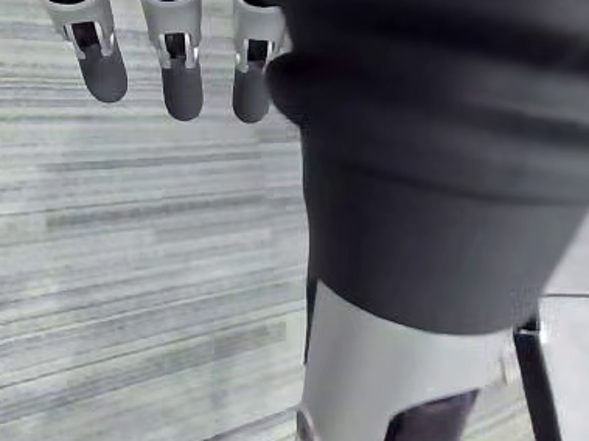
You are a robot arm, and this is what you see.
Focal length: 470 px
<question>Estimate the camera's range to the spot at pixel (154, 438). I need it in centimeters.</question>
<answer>63 cm.</answer>
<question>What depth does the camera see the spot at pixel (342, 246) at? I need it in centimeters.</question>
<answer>7 cm.</answer>
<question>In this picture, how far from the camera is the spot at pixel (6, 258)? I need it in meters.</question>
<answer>0.56 m.</answer>
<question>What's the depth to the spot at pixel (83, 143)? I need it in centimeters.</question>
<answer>61 cm.</answer>
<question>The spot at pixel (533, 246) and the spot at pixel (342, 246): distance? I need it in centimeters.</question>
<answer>2 cm.</answer>
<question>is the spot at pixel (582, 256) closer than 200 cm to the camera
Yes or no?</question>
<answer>Yes.</answer>
